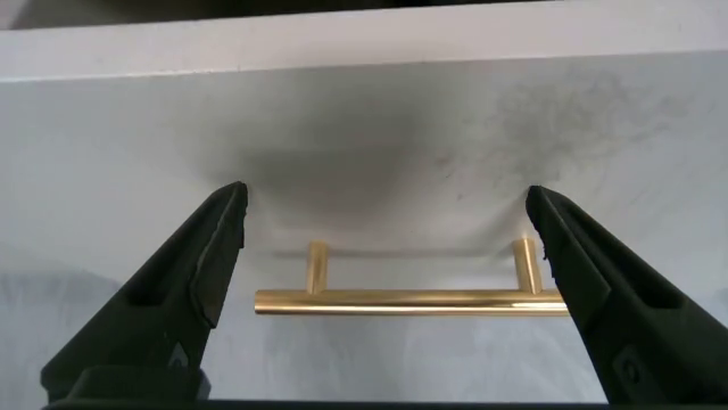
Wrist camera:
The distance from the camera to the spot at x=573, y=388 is 0.53 metres.
